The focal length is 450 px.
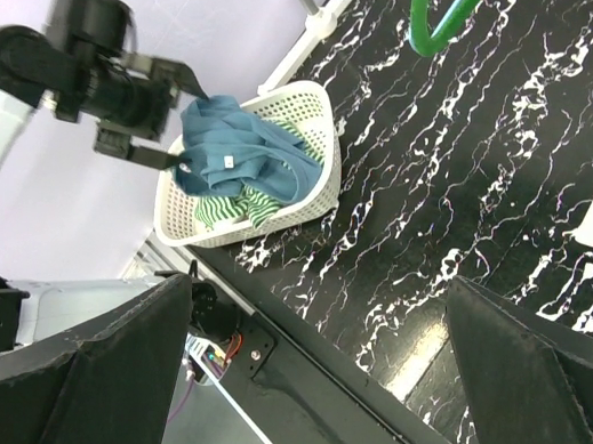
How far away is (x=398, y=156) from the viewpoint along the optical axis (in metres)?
0.685

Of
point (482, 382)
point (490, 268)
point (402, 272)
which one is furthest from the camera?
point (402, 272)

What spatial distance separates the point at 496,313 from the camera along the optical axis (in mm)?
104

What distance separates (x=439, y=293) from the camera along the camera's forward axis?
57.1 cm

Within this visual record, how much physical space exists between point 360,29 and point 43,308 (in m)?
0.699

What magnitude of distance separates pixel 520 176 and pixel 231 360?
0.500m

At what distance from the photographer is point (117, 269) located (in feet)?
3.030

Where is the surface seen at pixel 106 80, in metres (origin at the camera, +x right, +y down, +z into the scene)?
(-0.201, -0.150, 0.484)

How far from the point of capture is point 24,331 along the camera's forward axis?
0.448 m

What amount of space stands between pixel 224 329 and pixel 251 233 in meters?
0.160

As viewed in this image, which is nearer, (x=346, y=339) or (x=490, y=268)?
(x=490, y=268)

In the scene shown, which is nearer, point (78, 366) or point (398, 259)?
point (78, 366)

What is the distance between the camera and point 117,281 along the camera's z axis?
0.581 metres

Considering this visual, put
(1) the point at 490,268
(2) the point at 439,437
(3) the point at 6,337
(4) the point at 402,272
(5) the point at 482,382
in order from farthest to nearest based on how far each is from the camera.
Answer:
(4) the point at 402,272 → (1) the point at 490,268 → (2) the point at 439,437 → (3) the point at 6,337 → (5) the point at 482,382

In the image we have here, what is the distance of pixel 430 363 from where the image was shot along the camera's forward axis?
0.545 meters

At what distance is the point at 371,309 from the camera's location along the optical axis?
61.4 cm

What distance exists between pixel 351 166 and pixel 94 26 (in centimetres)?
41.1

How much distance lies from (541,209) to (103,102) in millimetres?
527

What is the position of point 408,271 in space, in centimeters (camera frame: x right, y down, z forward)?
(15.4, 6.7, 60.6)

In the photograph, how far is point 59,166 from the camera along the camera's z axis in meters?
0.765

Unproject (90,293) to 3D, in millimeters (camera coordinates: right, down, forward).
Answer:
(-235, 83, 522)

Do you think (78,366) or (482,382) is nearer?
(78,366)

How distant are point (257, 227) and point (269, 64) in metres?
0.433
